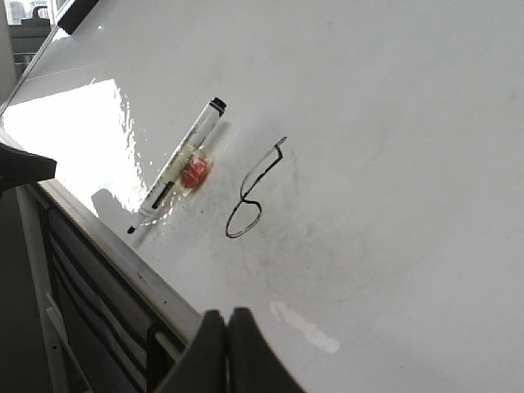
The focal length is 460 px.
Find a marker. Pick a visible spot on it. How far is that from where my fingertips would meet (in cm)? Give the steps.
Where the fingertips would meet: pixel (228, 342), depth: about 11.7 cm
Marker: pixel (160, 193), depth: about 40.8 cm
Forward = object depth - fingertip depth = 40.8 - 11.7 = 29.1 cm
Right of the fingertips: about -5.9 cm
Down from the fingertips: about -5.3 cm
Straight-line distance = sqrt(forward^2 + right^2 + down^2) = sqrt(29.1^2 + (-5.9)^2 + (-5.3)^2) = 30.2 cm
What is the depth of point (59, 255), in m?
0.77
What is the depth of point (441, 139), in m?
0.27
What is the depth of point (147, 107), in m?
0.53
